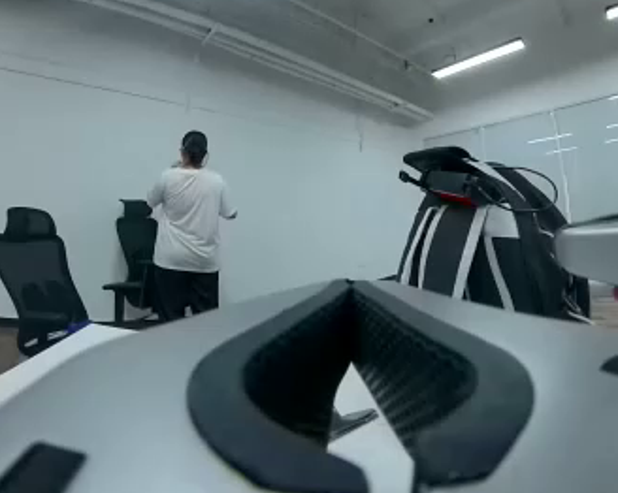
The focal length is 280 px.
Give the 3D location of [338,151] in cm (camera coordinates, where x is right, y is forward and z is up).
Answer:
(40.4, 387.4, 133.9)

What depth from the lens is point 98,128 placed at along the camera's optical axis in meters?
2.098

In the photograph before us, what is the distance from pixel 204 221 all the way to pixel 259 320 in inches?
77.93

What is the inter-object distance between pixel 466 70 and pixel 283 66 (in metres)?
3.430

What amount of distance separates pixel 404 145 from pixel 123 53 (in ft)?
14.963

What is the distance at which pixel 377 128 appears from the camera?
437.8 centimetres

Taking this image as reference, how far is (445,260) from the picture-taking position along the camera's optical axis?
1.089 ft

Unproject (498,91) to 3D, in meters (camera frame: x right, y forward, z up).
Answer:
(3.066, 3.449, 2.320)

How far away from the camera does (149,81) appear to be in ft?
7.448

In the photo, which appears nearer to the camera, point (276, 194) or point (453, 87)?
point (276, 194)

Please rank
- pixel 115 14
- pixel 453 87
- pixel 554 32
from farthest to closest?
pixel 453 87, pixel 554 32, pixel 115 14

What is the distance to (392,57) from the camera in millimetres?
3571

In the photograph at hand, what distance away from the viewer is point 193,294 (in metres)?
2.115

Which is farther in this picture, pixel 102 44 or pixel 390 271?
pixel 390 271

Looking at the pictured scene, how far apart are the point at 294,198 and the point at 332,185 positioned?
26.00 inches

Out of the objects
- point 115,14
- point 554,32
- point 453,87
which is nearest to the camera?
point 115,14

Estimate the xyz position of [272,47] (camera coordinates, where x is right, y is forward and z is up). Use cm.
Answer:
(-43.9, 241.1, 197.8)

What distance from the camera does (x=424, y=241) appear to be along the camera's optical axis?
0.381 metres

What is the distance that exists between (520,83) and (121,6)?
17.213 feet

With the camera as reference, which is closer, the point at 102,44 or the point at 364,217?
the point at 102,44

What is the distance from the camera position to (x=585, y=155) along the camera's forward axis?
265.4cm

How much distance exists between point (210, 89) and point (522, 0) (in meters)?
4.053

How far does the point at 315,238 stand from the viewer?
3.738 meters
